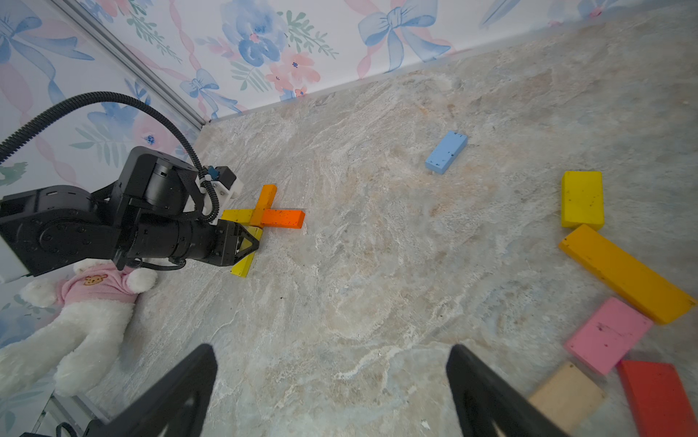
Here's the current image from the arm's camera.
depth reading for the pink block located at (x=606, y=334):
9 inches
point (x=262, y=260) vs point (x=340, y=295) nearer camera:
point (x=340, y=295)
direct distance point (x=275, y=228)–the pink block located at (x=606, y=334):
17 inches
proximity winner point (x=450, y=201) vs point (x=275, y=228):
point (x=450, y=201)
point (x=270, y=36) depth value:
21 inches
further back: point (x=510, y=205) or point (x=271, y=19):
point (x=271, y=19)
